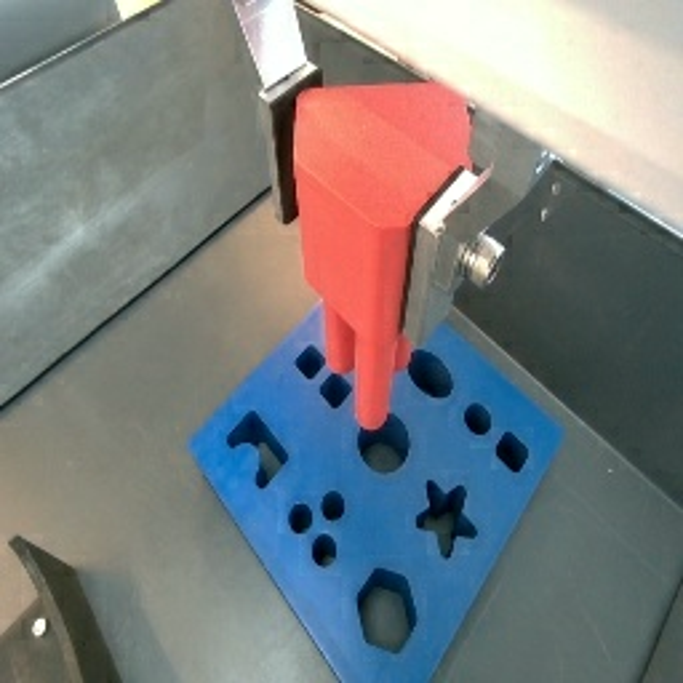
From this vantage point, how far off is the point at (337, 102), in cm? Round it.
about 14 centimeters
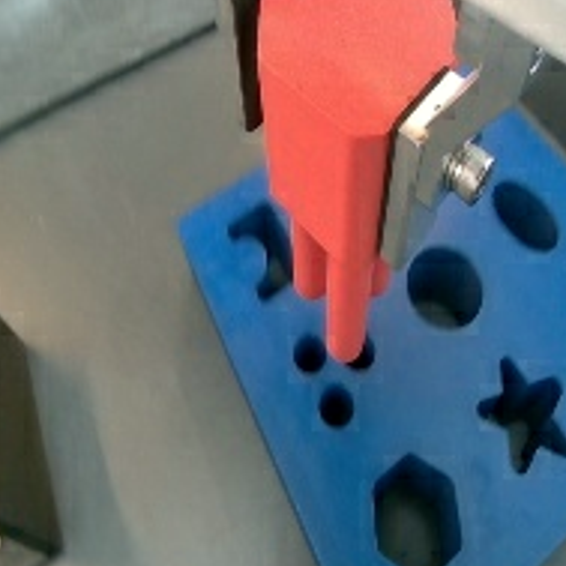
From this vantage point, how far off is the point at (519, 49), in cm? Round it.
about 9 centimeters
